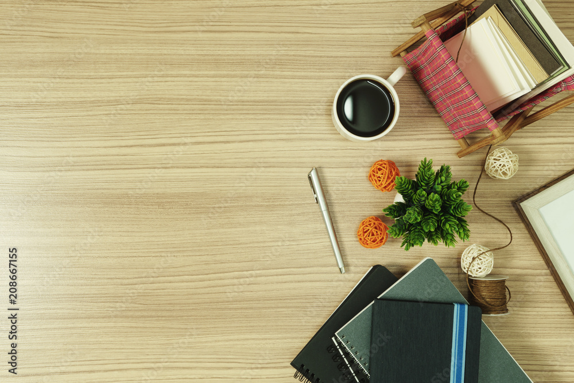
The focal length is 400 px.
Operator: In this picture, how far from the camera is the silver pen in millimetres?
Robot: Roughly 523mm.
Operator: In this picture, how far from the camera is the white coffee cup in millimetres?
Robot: Roughly 492mm.
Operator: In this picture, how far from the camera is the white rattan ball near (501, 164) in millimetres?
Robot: Roughly 513mm.
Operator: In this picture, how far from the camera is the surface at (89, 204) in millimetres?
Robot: Roughly 515mm.
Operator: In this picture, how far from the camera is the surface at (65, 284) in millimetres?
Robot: Roughly 513mm.
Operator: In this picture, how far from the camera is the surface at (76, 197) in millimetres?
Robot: Roughly 515mm.
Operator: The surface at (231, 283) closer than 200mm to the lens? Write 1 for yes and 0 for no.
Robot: 0
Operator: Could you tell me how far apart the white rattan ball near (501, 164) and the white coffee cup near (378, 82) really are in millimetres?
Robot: Roughly 189mm.
